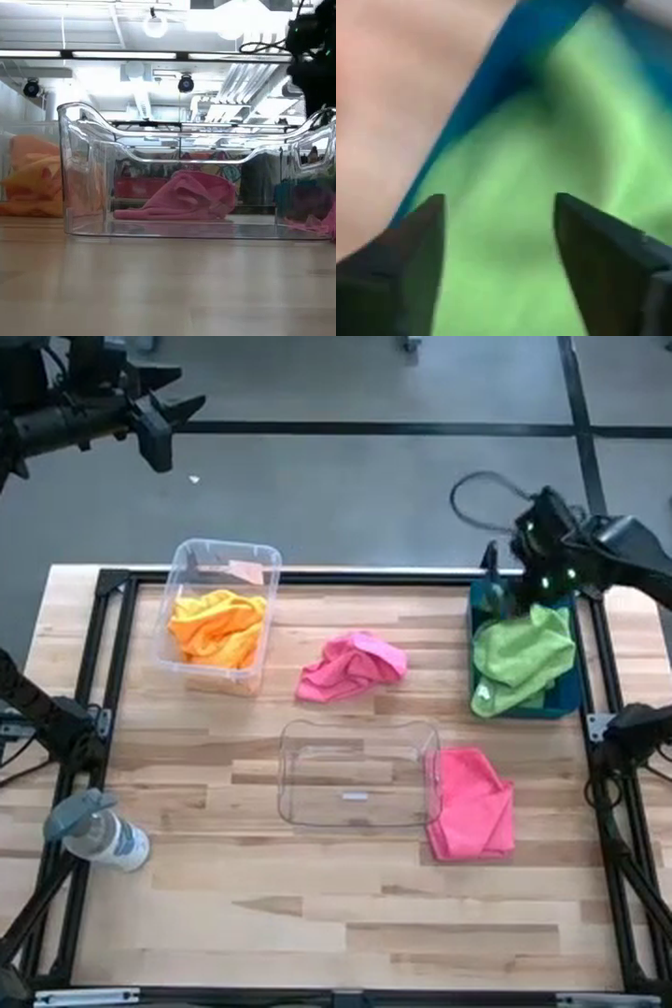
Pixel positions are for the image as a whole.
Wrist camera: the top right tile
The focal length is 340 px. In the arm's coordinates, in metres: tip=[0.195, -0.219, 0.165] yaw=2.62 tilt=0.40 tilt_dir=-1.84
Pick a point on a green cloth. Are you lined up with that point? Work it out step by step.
Green cloth: at (550, 171)
Spot straight below the gripper: (506, 178)
Gap right in the image ≈ 0.036 m
Gap up in the image ≈ 0.007 m
Image right, in the arm's axes = (cos(yaw), sin(yaw)) = (cos(2.62), sin(2.62)) = (-0.867, 0.498)
Image up, in the arm's axes = (-sin(yaw), cos(yaw)) = (-0.498, -0.867)
Move = gap right · image right + gap up · image up = 0.036 · (-0.867, 0.498) + 0.007 · (-0.498, -0.867) = (-0.035, 0.012) m
New position = tip + move = (0.195, -0.219) + (-0.035, 0.012) = (0.160, -0.207) m
Length of the move = √((-0.035)² + 0.012²) = 0.037 m
Lined up (within 0.02 m)? 0.037 ≥ 0.02, so no
